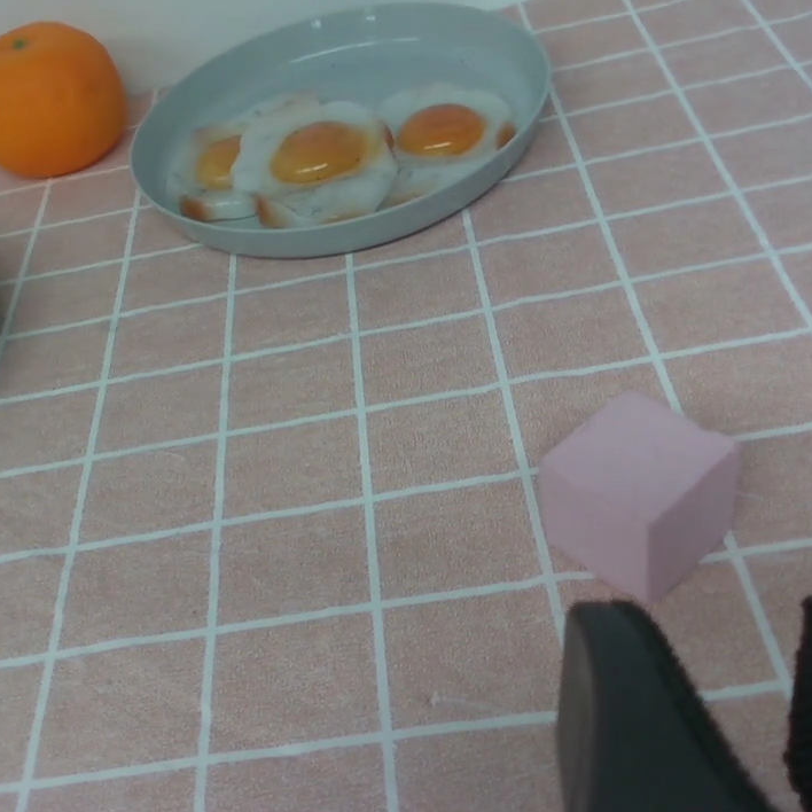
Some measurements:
1. Planning a pinch grasp on the pink cube: how wide is it? A rough figure will do. Say it as you would aloud.
Fifty-one millimetres.
2. Compute the depth of the pink cube in camera coordinates. A rough figure will do. Say it as you would aloud.
Two hundred fifty-seven millimetres.
